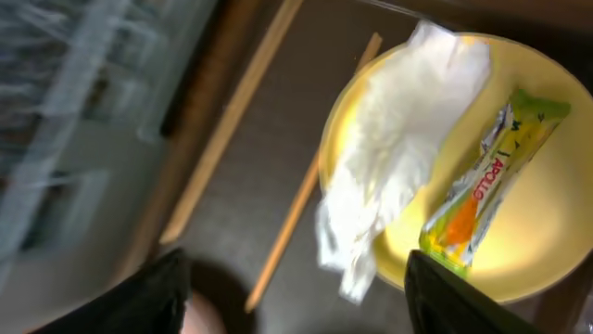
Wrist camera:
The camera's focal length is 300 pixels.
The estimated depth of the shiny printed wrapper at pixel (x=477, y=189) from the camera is 0.200m.
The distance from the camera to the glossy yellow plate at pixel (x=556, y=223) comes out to 0.197m.
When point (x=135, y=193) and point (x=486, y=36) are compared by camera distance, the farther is point (x=135, y=193).
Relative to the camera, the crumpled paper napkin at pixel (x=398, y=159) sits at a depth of 0.212m.
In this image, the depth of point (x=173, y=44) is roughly 0.231m.
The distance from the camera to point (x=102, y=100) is 0.196m.
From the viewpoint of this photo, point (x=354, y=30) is 0.247m away.
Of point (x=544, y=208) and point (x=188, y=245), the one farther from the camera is point (x=188, y=245).
